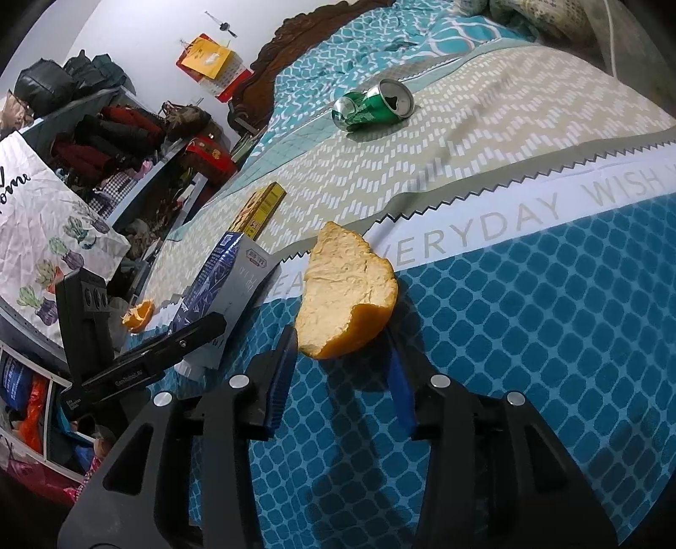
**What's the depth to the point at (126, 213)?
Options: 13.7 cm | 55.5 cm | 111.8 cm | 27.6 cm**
111.8 cm

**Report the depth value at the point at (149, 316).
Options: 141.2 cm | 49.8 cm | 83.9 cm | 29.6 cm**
49.8 cm

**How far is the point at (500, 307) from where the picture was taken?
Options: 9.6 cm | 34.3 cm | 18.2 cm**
9.6 cm

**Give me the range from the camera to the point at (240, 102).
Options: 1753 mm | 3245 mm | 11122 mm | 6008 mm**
1753 mm

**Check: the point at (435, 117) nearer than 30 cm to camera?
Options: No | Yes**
Yes

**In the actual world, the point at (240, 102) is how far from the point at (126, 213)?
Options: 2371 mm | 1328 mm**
1328 mm

